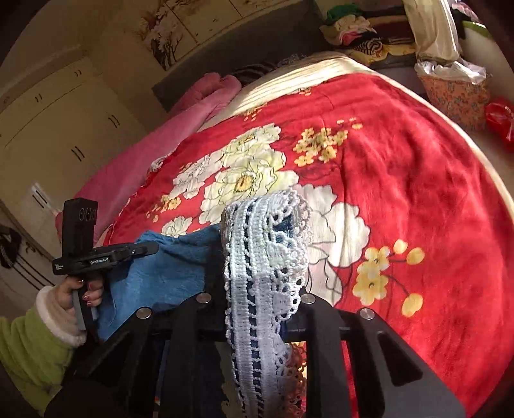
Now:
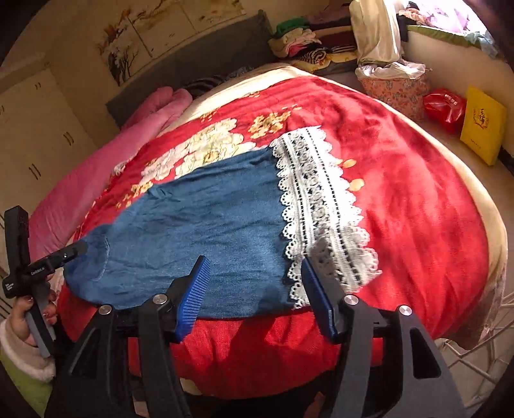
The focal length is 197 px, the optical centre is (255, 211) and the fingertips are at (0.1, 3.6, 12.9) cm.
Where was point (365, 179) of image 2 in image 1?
[429, 296]
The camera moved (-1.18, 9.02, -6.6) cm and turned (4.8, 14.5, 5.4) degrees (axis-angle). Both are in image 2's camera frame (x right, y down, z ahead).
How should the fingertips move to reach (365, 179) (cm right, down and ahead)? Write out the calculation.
In image 1: (429, 296)
Lens distortion: too large to triangulate
Depth ≈ 17.8 cm
Right of the camera ≈ 11.3 cm
Down from the camera ≈ -3.2 cm
Offset = (right, down, depth) − fingertips = (11.3, -3.2, 17.8) − (0.1, 3.6, 12.9) = (11.2, -6.8, 4.9) cm
Between the fingers? no
